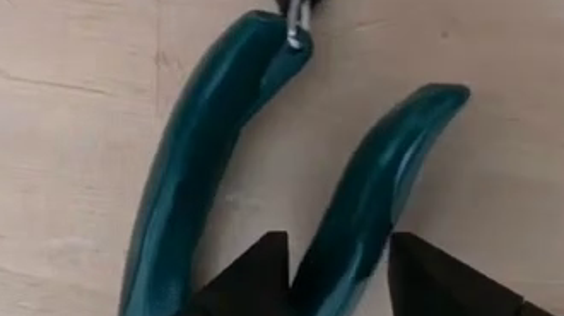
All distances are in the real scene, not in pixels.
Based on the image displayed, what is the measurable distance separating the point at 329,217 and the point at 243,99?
0.088ft

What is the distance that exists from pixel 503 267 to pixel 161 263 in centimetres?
7.0

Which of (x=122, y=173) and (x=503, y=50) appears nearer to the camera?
(x=503, y=50)

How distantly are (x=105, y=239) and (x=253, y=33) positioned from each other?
0.204ft

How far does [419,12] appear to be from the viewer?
0.322ft

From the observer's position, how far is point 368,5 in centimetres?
10.0

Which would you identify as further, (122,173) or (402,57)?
(122,173)

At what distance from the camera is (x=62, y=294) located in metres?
0.138

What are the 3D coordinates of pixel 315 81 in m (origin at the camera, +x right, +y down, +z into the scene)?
(0.006, -0.015, 0.106)

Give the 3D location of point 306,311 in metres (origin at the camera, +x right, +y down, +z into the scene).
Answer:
(0.005, 0.029, 0.102)

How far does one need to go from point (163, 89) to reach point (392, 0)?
0.161 feet

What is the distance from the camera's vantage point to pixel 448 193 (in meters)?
0.106

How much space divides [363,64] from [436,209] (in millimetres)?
32

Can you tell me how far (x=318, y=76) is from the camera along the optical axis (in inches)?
4.17

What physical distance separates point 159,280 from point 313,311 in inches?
1.41

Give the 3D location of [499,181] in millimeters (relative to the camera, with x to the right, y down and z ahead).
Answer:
(41, 4, 103)

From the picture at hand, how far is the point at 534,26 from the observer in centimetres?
9.4

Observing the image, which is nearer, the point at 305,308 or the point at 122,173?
the point at 305,308

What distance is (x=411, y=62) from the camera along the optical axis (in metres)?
0.101

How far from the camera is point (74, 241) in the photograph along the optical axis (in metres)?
0.132

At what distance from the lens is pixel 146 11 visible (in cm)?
11.1
